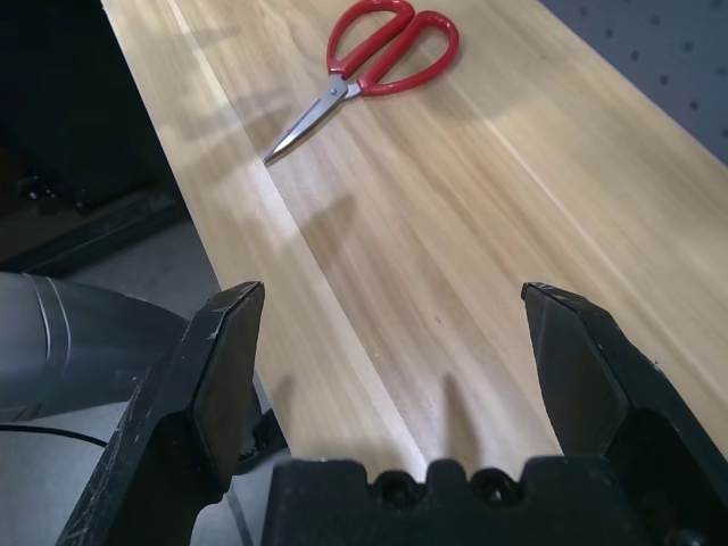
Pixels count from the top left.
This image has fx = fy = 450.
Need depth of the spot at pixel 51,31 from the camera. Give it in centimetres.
67.6
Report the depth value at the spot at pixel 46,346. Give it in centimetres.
29.1
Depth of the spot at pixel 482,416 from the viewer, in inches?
8.2
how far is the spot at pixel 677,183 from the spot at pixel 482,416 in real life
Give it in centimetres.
17.5
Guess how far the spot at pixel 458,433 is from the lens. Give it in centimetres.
20.5
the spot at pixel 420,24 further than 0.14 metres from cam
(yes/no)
Yes.
